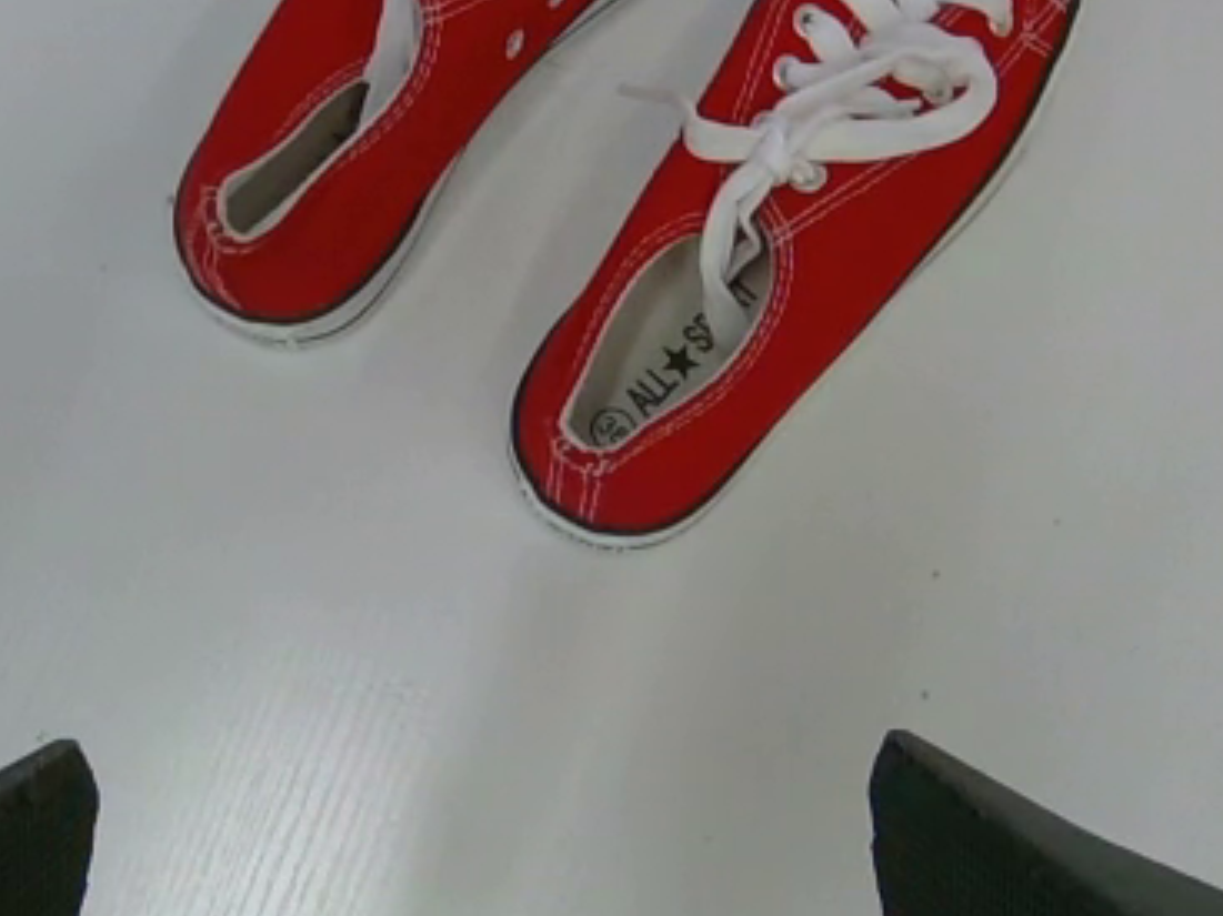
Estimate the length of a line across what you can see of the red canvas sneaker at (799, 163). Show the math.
Actual span ≈ 7.4 cm
Opposite edges: (704, 99), (931, 251)
Span in the image = √((931 − 704)² + (251 − 99)²) = 273 px
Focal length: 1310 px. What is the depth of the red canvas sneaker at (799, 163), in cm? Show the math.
Distance from the camera = focal length × actual span ÷ span in the image = 1310 × 7.4 ÷ 273 = 35.5 cm
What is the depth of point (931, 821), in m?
0.13
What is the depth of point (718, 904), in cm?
36.4
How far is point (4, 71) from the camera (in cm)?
39.5
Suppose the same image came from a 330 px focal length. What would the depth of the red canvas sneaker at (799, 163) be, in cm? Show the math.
Distance from the camera = focal length × actual span ÷ span in the image = 330 × 7.4 ÷ 273 = 8.9 cm
